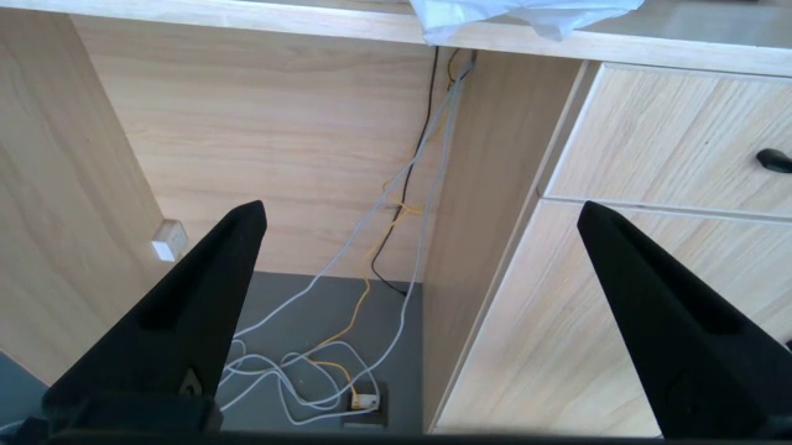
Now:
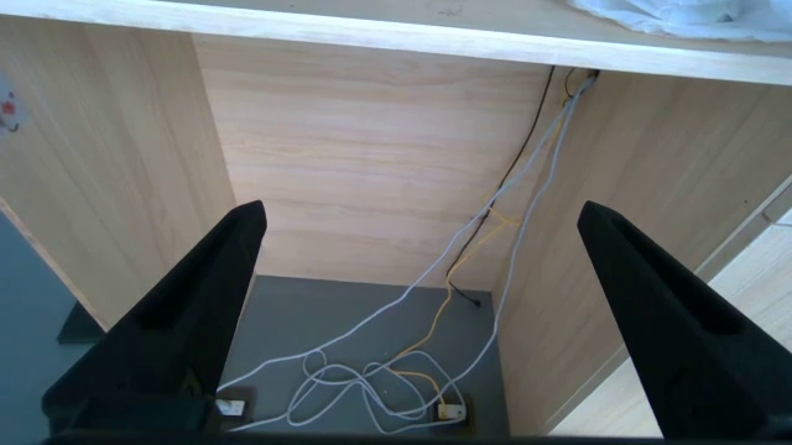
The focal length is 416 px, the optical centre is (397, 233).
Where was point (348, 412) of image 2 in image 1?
[260, 402]
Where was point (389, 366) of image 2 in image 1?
[307, 356]
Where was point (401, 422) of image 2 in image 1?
[313, 411]
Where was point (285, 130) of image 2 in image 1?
[185, 118]
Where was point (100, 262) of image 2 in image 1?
out of view
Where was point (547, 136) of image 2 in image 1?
[443, 122]
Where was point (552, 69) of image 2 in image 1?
[436, 53]
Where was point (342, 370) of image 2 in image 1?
[259, 360]
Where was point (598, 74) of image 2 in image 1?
[475, 57]
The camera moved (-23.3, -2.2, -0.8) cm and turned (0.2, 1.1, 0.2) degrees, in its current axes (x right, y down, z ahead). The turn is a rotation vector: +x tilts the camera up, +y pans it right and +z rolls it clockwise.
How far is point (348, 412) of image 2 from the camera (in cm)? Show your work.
In image 1: (260, 402)
Lens distortion: small
With the camera's turn undone = (260, 402) rotated by (-0.2, -1.1, -0.2) degrees = (251, 405)
Shift in x = 251 − 348 = -97 px
Pixels from centre = 251 − 397 = -146 px
Depth = (focal length × move right − pixels from centre × move ahead) ÷ shift = (416 × (-23.3) − (-146) × (-0.8)) ÷ (-97) = (-9692.8 − 116.8) ÷ (-97) = -9809.6 ÷ (-97) = 101.1 cm
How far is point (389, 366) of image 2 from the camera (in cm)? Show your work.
In image 1: (307, 356)
Lens distortion: small
With the camera's turn undone = (307, 356) rotated by (-0.2, -1.1, -0.2) degrees = (299, 358)
Shift in x = 299 − 389 = -90 px
Pixels from centre = 299 − 397 = -98 px
Depth = (focal length × move right − pixels from centre × move ahead) ÷ shift = (416 × (-23.3) − (-98) × (-0.8)) ÷ (-90) = (-9692.8 − 78.4) ÷ (-90) = -9771.2 ÷ (-90) = 108.6 cm
